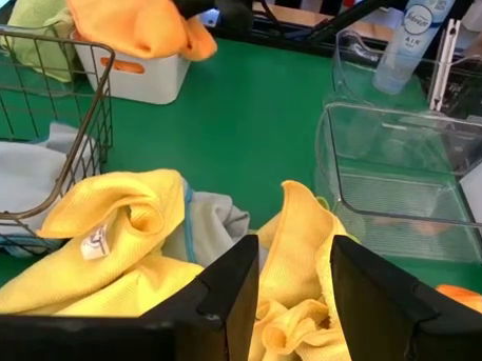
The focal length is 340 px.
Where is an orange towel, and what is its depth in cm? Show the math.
Pixel: (140, 25)
Edges: (76, 25), (207, 31)
Apparent size = √((207 − 76)² + (31 − 25)²) = 131 px
Actual size ≈ 16.4 cm
Distance = focal length × actual size ÷ apparent size = 340 × 16.4 ÷ 131 = 42.6 cm
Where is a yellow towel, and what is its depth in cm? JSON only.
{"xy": [123, 203], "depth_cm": 26.5}
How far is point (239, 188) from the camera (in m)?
0.431
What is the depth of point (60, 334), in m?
0.036
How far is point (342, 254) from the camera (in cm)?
9.1
